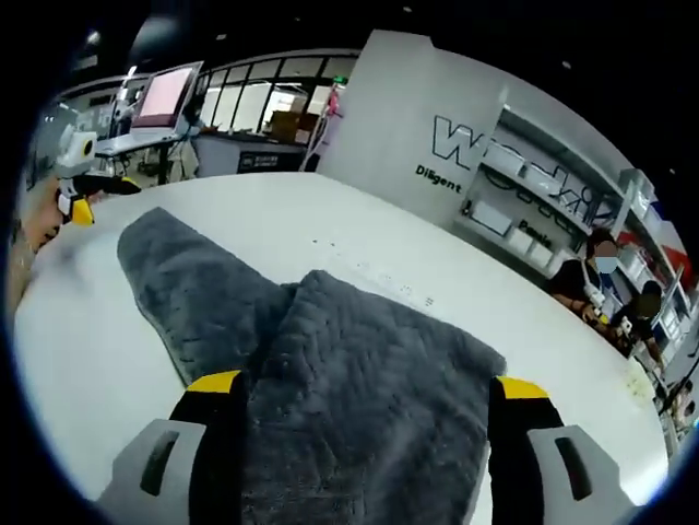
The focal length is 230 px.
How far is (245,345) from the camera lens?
0.485 feet

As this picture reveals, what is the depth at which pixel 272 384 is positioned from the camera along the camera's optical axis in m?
0.131

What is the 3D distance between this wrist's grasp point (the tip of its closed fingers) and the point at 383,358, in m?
0.085

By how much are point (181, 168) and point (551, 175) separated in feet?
13.292

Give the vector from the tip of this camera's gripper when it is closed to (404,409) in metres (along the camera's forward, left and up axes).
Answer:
(0.050, -0.026, -0.066)

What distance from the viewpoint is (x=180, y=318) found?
14.3cm

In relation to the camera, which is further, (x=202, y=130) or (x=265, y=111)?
(x=265, y=111)

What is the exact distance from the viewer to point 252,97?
127.05 inches

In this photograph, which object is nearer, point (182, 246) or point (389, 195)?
point (182, 246)

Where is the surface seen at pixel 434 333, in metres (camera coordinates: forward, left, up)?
(0.275, -0.090, -0.075)

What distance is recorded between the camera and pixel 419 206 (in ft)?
8.127

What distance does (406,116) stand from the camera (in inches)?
82.60

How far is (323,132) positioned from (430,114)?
47.60 inches

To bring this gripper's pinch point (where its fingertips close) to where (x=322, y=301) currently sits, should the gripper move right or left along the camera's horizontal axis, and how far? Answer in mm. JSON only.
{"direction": "left", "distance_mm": 46}

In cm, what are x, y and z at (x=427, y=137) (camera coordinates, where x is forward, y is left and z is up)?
(214.7, -71.0, 148.8)

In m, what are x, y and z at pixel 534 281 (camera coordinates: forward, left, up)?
(2.091, -1.944, -0.094)

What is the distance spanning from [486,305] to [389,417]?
377 mm

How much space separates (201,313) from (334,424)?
0.133 metres

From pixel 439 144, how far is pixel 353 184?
1.096 meters

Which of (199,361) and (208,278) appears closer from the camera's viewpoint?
(199,361)

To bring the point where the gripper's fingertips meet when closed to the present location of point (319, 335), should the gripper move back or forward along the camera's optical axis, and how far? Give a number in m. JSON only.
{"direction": "forward", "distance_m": 0.046}

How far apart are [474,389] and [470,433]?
6.4cm

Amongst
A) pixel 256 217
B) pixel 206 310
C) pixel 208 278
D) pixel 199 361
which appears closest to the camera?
pixel 199 361

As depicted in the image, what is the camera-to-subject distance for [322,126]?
7.213ft

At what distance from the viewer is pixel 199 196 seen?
0.430m

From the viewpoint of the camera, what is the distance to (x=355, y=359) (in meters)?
0.189

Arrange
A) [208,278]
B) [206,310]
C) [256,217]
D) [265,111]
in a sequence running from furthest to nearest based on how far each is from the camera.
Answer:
[265,111], [256,217], [208,278], [206,310]
